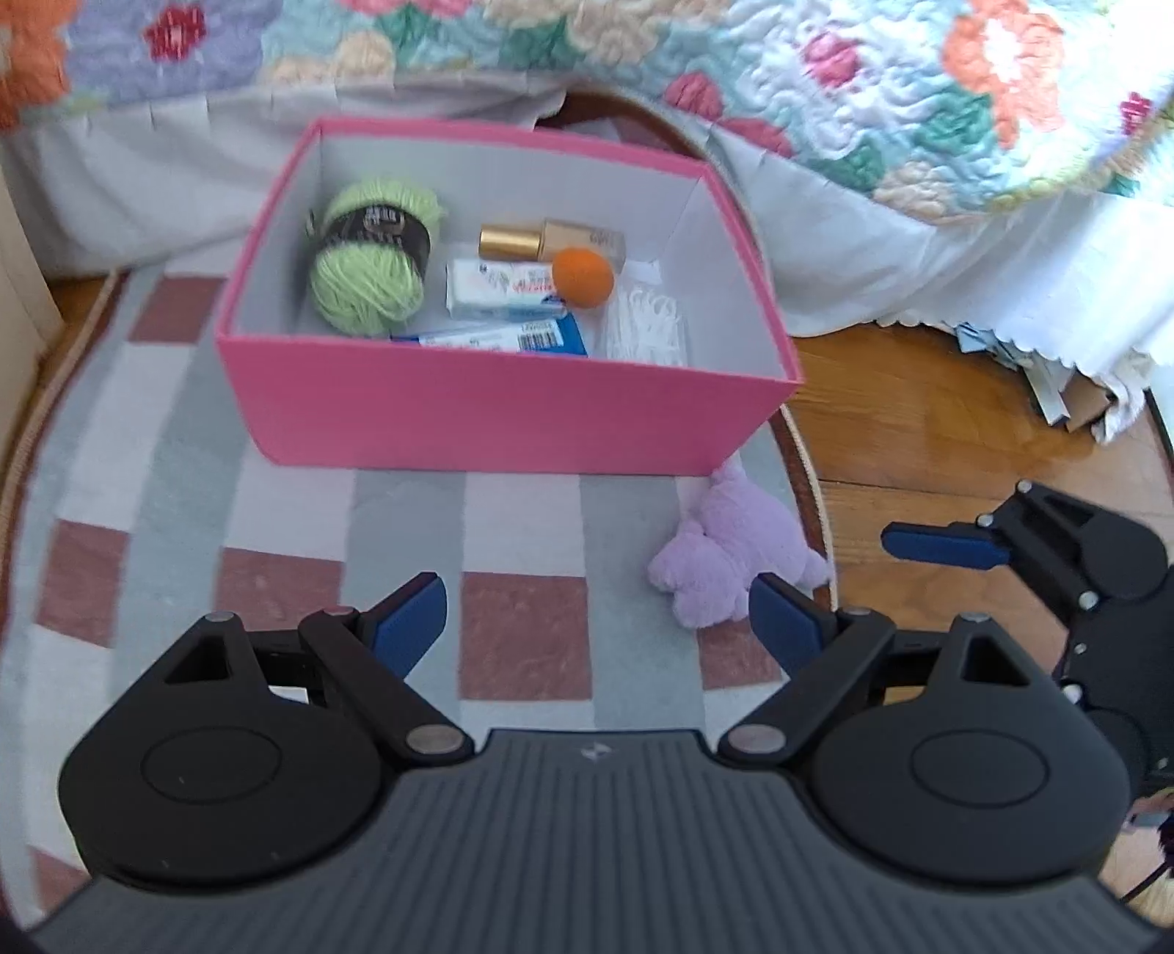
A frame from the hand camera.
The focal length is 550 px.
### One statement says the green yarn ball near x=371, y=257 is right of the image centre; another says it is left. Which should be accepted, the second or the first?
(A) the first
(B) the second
B

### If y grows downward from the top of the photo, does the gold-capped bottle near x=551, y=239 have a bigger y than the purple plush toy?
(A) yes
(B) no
B

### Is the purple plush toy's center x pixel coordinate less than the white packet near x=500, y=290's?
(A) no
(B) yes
A

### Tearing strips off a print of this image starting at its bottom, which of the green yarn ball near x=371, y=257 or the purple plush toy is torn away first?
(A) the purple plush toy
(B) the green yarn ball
A

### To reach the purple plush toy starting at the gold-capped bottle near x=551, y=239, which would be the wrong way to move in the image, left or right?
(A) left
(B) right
A

